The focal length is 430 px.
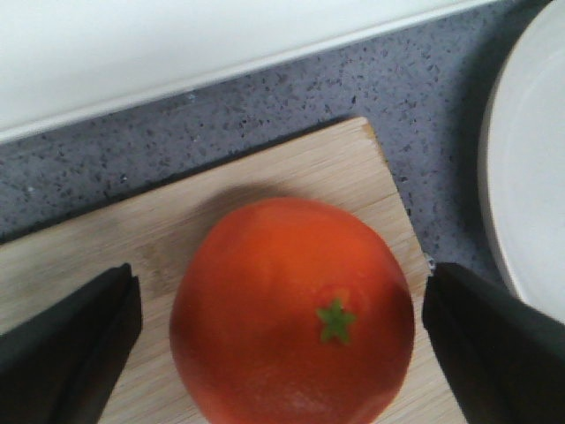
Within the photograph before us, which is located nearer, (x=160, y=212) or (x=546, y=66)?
(x=160, y=212)

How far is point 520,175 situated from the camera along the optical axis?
203mm

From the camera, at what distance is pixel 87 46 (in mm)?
161

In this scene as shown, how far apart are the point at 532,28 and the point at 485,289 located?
14.9 cm

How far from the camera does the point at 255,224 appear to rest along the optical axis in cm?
11.8

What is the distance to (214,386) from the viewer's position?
10.2cm

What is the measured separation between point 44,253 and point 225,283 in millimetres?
69

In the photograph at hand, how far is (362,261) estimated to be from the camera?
0.113 meters

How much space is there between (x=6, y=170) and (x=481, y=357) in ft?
0.508

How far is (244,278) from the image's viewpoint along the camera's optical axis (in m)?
0.107

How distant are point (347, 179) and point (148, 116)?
8.0cm

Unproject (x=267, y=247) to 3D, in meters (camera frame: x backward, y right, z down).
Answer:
(-0.110, -0.004, 0.014)

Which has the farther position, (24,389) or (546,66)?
(546,66)

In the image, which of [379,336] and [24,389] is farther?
[379,336]

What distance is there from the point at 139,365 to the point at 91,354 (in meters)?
0.065

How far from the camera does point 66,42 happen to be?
0.524 feet

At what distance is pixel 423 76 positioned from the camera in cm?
19.9

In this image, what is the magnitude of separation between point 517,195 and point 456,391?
137 millimetres

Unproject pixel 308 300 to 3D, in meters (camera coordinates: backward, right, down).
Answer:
(-0.104, 0.006, 0.026)

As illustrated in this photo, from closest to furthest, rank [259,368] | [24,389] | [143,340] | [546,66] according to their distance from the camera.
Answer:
[24,389] → [259,368] → [143,340] → [546,66]

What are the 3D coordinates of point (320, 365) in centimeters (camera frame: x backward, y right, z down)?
(-10.0, 0.8, 4.0)

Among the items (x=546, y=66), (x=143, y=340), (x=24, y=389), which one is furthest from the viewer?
(x=546, y=66)

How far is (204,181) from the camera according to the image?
153mm
